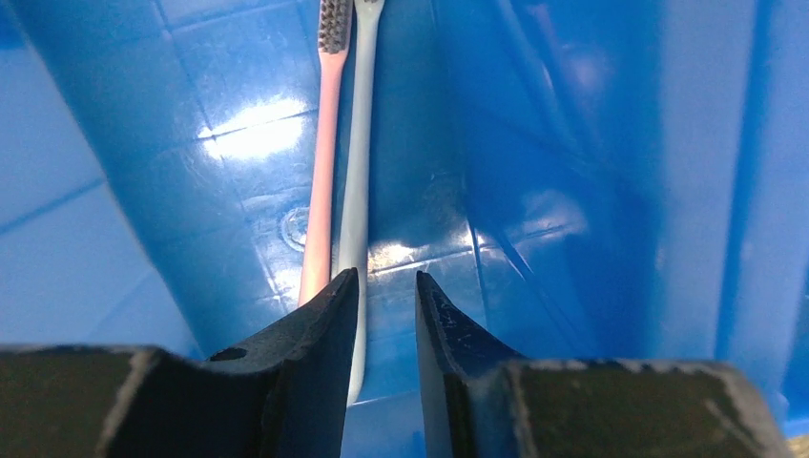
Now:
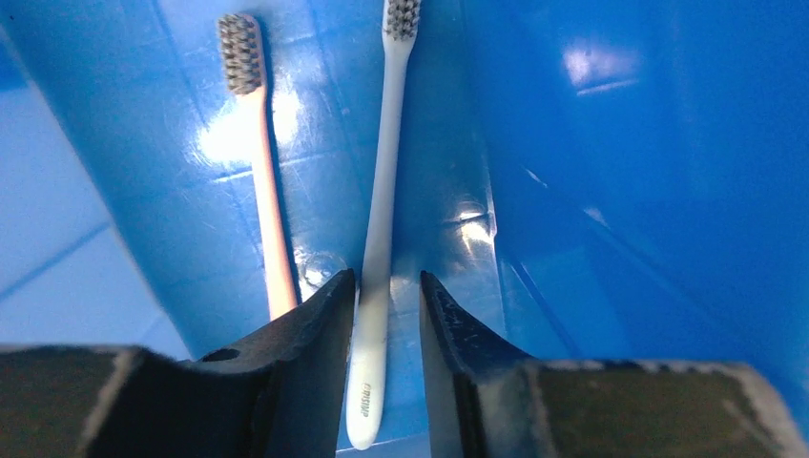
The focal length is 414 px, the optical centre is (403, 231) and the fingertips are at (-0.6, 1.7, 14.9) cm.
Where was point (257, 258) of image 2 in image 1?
[241, 214]
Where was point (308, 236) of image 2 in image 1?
[289, 193]
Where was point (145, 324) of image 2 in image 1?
[136, 279]
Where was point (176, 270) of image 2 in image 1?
[166, 227]
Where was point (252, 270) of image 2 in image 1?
[238, 226]
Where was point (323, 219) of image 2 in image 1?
[303, 177]
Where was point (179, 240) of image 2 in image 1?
[170, 198]
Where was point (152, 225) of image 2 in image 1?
[143, 183]
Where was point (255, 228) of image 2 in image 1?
[239, 186]
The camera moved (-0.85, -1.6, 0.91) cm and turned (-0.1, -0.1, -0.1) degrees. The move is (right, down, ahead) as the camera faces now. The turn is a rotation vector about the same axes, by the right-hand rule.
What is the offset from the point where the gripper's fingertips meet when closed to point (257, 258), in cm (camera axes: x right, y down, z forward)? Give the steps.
Same point in image 1: (241, 214)
Lens distortion: small
Without the rotation = (241, 214) rotated by (0.1, 0.1, 0.1) degrees = (242, 213)
Parallax in y = 213 - 258 = -45 px
Pixels from centre = 213 - 231 = -18 px
Depth = (focal length × move down - pixels from centre × move ahead) / parallax = (414 × (-1.6) - (-18) × 0.91) / (-45) = (-662.4 - (-16.38)) / (-45) = -646.02 / (-45) = 14.4 cm
Right of the camera = (x - centre x) × depth / focal length = (257 - 403) × 14.4 / 414 = -5.1 cm
Down from the camera = (y - centre y) × depth / focal length = (258 - 231) × 14.4 / 414 = 0.9 cm
Offset = (right, down, depth) - fingertips = (-5.1, 0.9, 14.4) - (-0.6, 1.7, 14.9) = (-4.5, -0.8, -0.5) cm
Between the fingers? maybe
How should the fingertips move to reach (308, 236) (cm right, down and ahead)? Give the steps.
Same point in image 1: (289, 193)
Lens distortion: small
Without the rotation = (289, 193) rotated by (0.1, 0.1, 0.1) degrees = (290, 192)
Parallax in y = 192 - 236 = -44 px
Pixels from centre = 192 - 231 = -39 px
Depth = (focal length × move down - pixels from centre × move ahead) / parallax = (414 × (-1.6) - (-39) × 0.91) / (-44) = (-662.4 - (-35.49)) / (-44) = -626.91 / (-44) = 14.2 cm
Right of the camera = (x - centre x) × depth / focal length = (308 - 403) × 14.2 / 414 = -3.3 cm
Down from the camera = (y - centre y) × depth / focal length = (236 - 231) × 14.2 / 414 = 0.2 cm
Offset = (right, down, depth) - fingertips = (-3.3, 0.2, 14.2) - (-0.6, 1.7, 14.9) = (-2.7, -1.5, -0.7) cm
Between the fingers? maybe
